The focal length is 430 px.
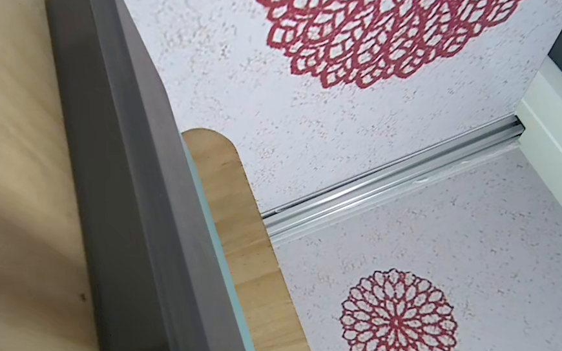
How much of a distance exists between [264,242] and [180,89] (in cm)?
26.6

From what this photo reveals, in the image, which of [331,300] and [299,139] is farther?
[331,300]

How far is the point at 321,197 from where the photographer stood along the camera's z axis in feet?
2.552

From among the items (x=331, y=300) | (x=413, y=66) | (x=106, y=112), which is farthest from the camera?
(x=331, y=300)

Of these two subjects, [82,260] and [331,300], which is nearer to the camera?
[82,260]

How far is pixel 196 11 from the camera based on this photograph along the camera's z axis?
43.3 cm

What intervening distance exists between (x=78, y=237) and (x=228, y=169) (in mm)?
226

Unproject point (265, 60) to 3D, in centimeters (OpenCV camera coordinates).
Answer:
(-2.3, -11.6, 51.2)

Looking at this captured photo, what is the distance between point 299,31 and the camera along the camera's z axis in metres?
0.499

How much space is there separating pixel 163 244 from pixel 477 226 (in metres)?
0.759

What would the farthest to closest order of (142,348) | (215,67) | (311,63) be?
1. (311,63)
2. (215,67)
3. (142,348)

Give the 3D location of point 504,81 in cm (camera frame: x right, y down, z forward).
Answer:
(31.2, -11.8, 72.6)

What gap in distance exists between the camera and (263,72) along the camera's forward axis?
0.524m

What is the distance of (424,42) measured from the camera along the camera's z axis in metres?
0.588

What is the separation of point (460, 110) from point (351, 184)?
0.186 metres

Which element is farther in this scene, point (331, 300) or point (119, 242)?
point (331, 300)

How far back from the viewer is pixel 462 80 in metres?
0.678

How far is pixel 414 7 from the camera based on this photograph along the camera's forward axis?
53.6cm

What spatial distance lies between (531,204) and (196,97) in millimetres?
579

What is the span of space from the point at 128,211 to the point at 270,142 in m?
0.528

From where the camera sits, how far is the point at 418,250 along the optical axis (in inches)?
30.07

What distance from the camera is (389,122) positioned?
68.8 cm

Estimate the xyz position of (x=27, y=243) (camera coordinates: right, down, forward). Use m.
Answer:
(-0.049, 0.012, 0.076)
